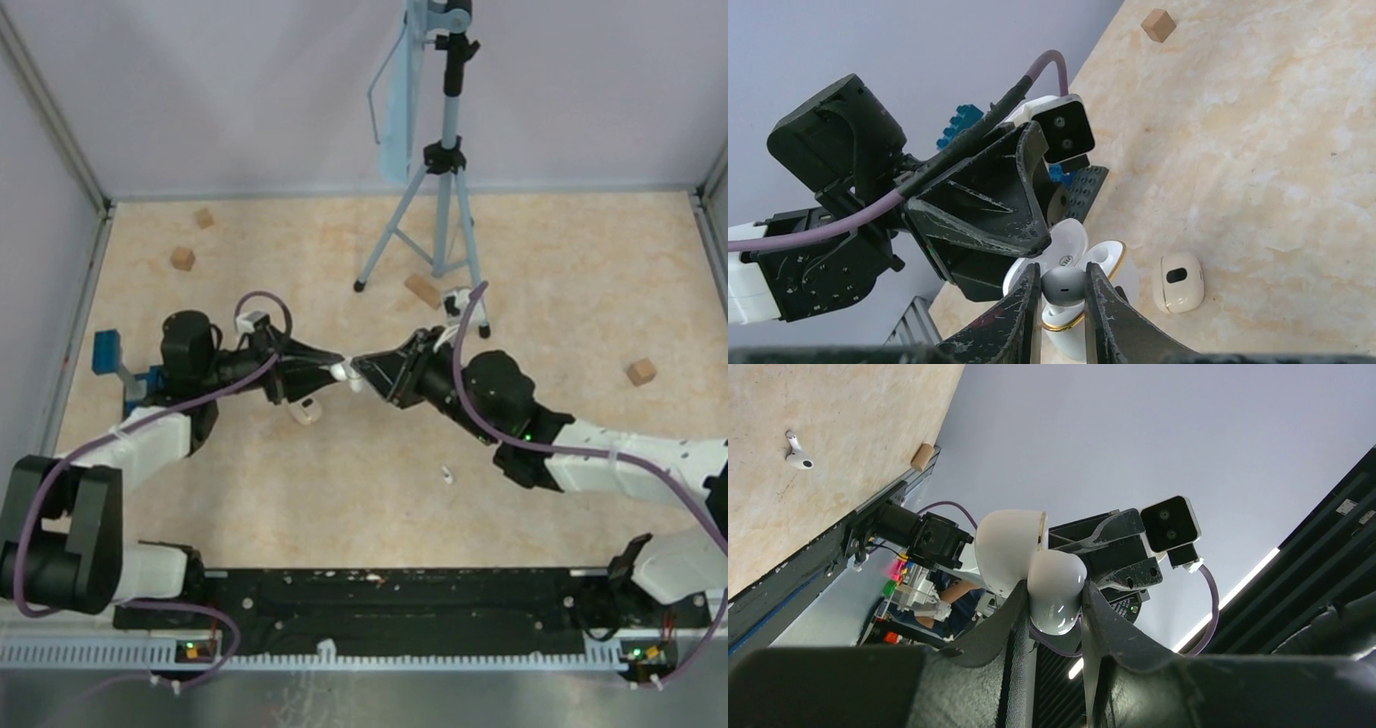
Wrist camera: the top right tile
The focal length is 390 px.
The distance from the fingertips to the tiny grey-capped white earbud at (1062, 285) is 0.4 inches.
